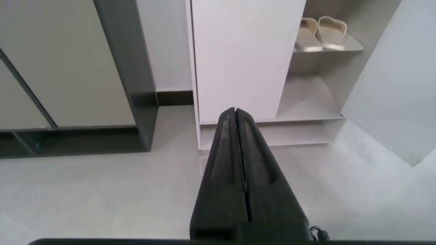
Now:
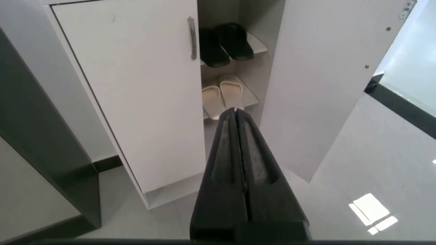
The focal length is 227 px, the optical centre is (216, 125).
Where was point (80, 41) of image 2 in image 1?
out of view
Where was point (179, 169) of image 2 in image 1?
[248, 104]
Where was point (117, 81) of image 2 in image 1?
out of view
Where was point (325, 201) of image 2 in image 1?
[423, 203]
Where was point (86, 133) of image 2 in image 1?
[160, 54]
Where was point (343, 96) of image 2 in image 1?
out of view
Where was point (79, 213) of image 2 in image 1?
[134, 123]
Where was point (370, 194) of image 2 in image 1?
out of view
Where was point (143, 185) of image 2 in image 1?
[204, 111]
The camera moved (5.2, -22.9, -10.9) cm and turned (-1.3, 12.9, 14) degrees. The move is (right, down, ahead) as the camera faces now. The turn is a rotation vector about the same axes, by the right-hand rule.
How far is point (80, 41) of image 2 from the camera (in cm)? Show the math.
Match in image 1: out of view, so can't triangulate
Estimated depth ≈ 38.7 cm
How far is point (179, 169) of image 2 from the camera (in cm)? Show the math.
Match in image 1: (248, 104)
Lens distortion: small
With the camera's turn undone = (248, 104) rotated by (1.3, -12.9, -14) degrees = (190, 98)
Disparity in y = 98 - 169 = -71 px
Pixels from centre = 98 - 125 = -27 px
Depth = (focal length * move down - pixels from centre * move ahead) / disparity = (227 * (-22.9) - (-27) * (-10.9)) / (-71) = (-5198.3 - 294.3) / (-71) = -5492.6 / (-71) = 77.4 cm
